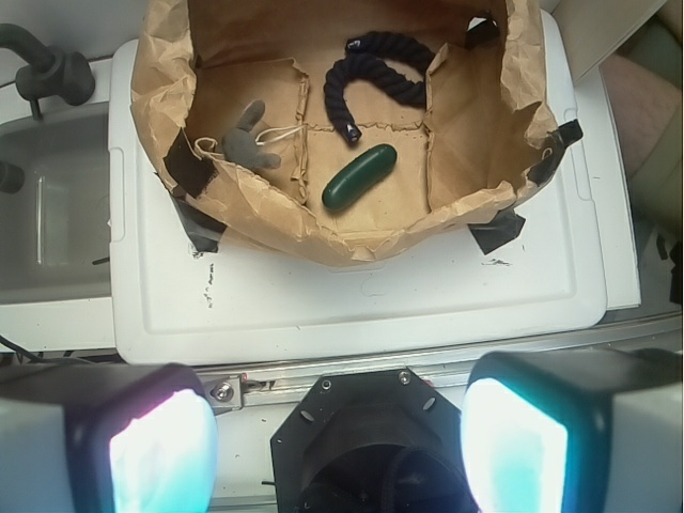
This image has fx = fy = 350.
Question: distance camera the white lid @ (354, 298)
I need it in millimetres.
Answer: Around 301 millimetres.

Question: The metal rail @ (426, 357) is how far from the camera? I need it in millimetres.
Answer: Around 297 millimetres.

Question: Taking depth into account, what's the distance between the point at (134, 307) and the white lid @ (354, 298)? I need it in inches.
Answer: Around 7.7 inches.

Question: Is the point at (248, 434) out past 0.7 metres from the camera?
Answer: Nope.

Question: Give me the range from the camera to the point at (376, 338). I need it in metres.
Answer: Around 0.298 metres.

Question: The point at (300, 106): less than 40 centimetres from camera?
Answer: Yep.

